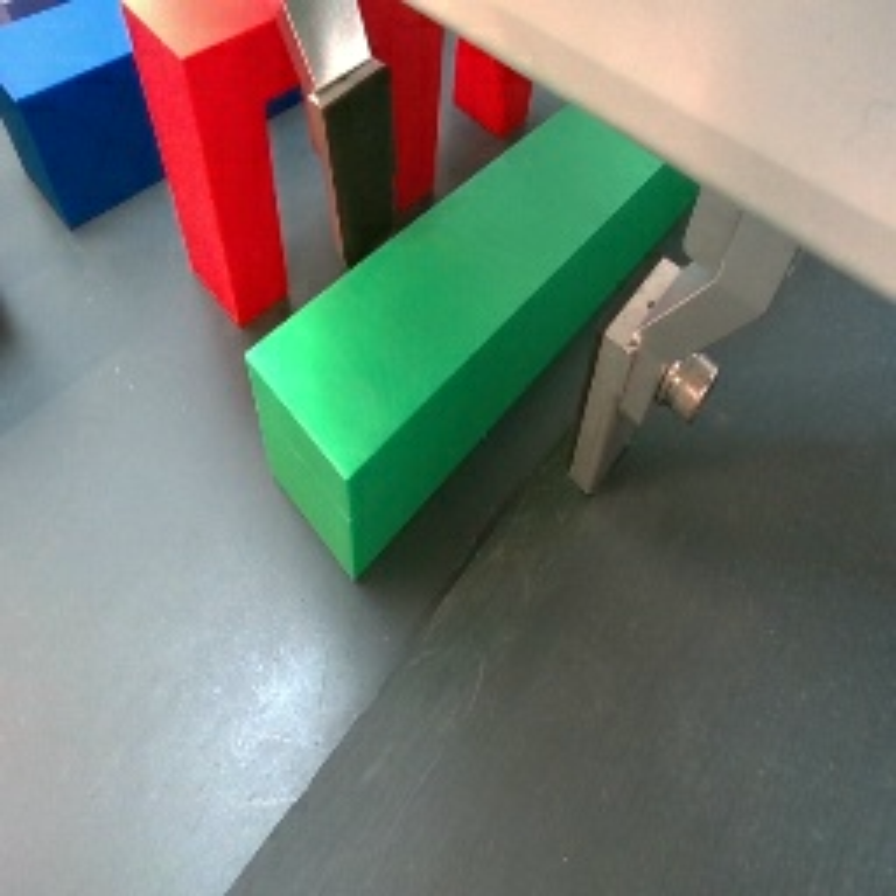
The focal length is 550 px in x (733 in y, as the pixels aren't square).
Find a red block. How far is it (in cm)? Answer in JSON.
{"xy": [491, 96], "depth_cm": 23.8}
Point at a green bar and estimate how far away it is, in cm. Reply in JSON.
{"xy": [369, 397], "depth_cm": 12.6}
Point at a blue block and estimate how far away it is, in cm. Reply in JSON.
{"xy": [71, 110], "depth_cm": 18.0}
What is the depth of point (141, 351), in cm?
17.5
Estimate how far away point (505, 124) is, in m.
0.24
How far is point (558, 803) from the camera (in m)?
0.08
